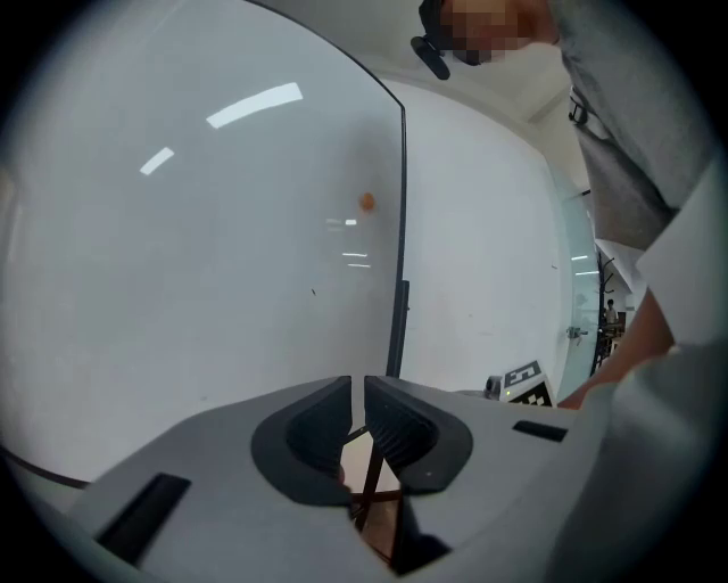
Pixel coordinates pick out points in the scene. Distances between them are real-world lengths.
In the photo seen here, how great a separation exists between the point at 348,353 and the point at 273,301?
147 mm

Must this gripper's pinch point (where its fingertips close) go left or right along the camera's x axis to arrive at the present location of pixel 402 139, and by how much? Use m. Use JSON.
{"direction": "right", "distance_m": 0.098}

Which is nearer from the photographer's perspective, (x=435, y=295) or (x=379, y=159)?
(x=379, y=159)

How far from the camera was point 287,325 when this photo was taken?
0.200 meters

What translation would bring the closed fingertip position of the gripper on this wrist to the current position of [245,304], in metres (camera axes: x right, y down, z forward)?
(-0.135, -0.040, 0.054)

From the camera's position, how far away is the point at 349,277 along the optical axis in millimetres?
266

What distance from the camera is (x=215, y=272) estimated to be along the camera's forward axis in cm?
14.2

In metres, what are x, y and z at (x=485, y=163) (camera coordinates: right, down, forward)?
(0.683, -0.720, 0.705)

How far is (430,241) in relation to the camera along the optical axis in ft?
2.162

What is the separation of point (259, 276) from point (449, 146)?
107.4 cm

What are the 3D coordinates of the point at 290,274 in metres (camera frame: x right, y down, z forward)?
(-0.089, -0.021, 0.200)

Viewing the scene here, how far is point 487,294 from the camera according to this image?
68.2 centimetres

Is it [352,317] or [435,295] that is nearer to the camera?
[352,317]

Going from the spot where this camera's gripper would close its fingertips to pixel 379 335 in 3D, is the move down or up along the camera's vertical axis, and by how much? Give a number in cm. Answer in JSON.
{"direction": "down", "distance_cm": 3.0}

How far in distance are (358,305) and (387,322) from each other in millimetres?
88

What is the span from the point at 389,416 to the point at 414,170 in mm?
872

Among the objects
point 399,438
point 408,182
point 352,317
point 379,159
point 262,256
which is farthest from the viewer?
point 408,182

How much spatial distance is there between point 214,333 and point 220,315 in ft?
0.062

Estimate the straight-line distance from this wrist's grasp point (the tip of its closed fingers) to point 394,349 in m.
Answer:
0.257

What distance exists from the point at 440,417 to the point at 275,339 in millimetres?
190

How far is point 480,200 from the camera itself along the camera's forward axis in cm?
69.0

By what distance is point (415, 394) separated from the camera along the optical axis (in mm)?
76

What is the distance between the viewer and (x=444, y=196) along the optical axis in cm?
67.0

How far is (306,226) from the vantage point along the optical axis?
21.1 centimetres

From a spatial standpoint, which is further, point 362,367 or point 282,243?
point 362,367

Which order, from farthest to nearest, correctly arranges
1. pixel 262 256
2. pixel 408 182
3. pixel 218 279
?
pixel 408 182 → pixel 262 256 → pixel 218 279

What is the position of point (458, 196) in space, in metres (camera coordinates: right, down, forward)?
(0.447, -0.445, 0.678)
